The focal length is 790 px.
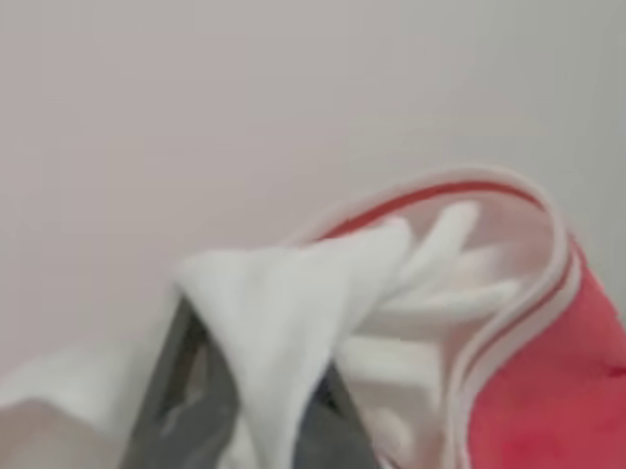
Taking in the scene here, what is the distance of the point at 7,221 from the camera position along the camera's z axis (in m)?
0.29

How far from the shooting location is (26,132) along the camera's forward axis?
0.28 meters

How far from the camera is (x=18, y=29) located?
27.0 centimetres

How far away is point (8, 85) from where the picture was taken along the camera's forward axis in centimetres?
27.4
